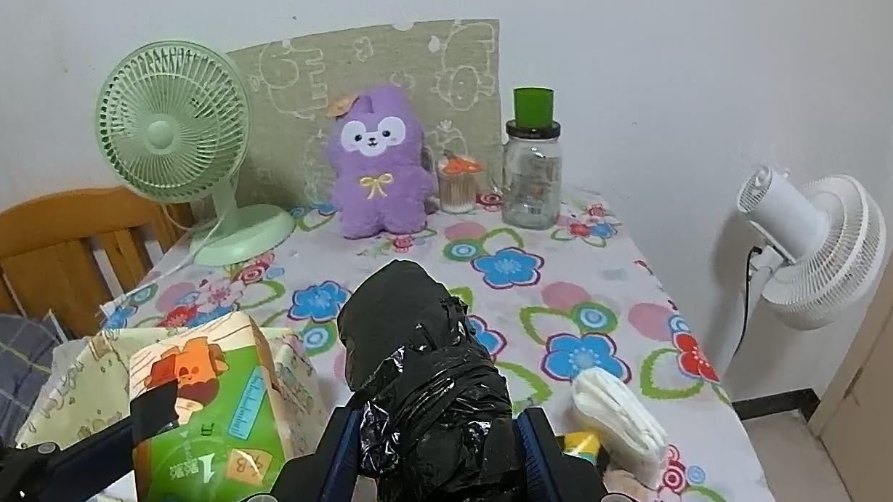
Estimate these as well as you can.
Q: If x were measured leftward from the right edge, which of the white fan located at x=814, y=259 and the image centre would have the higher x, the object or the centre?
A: the centre
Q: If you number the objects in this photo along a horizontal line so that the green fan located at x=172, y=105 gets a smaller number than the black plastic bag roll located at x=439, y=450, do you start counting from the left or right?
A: left
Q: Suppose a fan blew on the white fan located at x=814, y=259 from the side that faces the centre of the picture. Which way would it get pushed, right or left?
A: right
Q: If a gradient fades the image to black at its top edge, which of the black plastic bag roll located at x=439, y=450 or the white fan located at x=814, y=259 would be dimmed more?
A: the white fan
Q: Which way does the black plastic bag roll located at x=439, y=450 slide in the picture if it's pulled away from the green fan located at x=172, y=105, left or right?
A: right
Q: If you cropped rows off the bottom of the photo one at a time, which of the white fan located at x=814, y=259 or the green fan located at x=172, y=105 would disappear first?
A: the white fan
